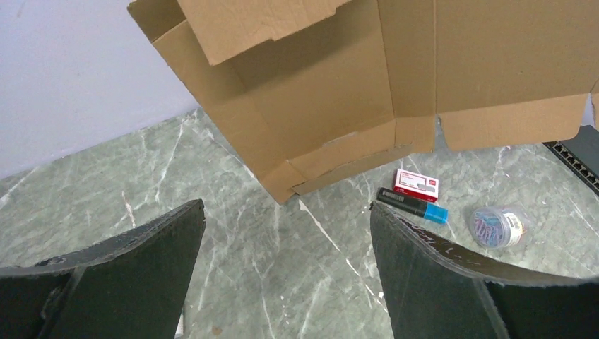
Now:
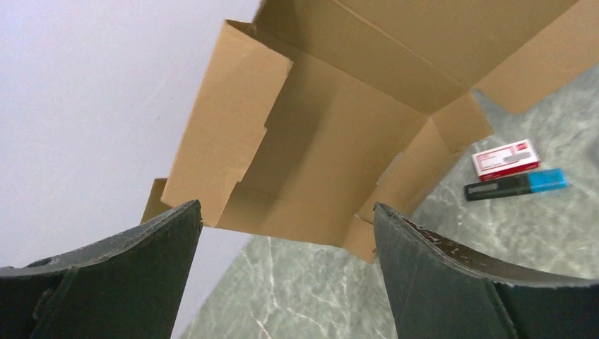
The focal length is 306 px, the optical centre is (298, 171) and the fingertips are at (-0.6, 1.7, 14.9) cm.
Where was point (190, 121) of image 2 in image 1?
out of view
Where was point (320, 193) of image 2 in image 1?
[278, 119]
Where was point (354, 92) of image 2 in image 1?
[372, 53]
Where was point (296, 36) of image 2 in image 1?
out of view
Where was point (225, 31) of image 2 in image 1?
out of view
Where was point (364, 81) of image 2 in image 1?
[384, 52]
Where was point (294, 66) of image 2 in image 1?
out of view
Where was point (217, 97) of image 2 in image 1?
out of view
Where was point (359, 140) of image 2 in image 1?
[340, 97]
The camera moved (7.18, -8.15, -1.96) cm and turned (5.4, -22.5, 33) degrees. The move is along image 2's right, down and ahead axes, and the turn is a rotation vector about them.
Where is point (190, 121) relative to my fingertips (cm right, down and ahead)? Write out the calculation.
Same point in image 1: out of view, so can't triangulate
Depth by eye ≈ 23.7 cm
Right of the camera = (x − centre x) × depth ÷ focal length = (190 − 298) × 23.7 ÷ 306 = -8.4 cm
Down from the camera = (y − centre y) × depth ÷ focal length = (121 − 171) × 23.7 ÷ 306 = -3.9 cm
From the fingertips = (right, down, depth) − fingertips = (-8.4, -3.9, 23.7) − (-0.6, 1.7, 14.9) = (-7.8, -5.6, 8.8) cm
Would the fingertips close on that exact spot? no
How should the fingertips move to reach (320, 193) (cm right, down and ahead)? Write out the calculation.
Same point in image 1: (278, 119)
Lens distortion: small
With the camera's turn undone = (278, 119) rotated by (-5.4, 22.5, -33) degrees = (376, 131)
Parallax in y = 131 − 193 = -62 px
Pixels from centre = 131 − 171 = -40 px
Depth = (focal length × move down − pixels from centre × move ahead) ÷ parallax = (306 × (-8.15) − (-40) × (-1.96)) ÷ (-62) = (-2493.9 − 78.4) ÷ (-62) = -2572.3 ÷ (-62) = 41.5 cm
Right of the camera = (x − centre x) × depth ÷ focal length = (320 − 298) × 41.5 ÷ 306 = 3.0 cm
Down from the camera = (y − centre y) × depth ÷ focal length = (193 − 171) × 41.5 ÷ 306 = 3.0 cm
From the fingertips = (right, down, depth) − fingertips = (3.0, 3.0, 41.5) − (-0.6, 1.7, 14.9) = (3.6, 1.3, 26.6) cm
Would the fingertips close on that exact spot? no
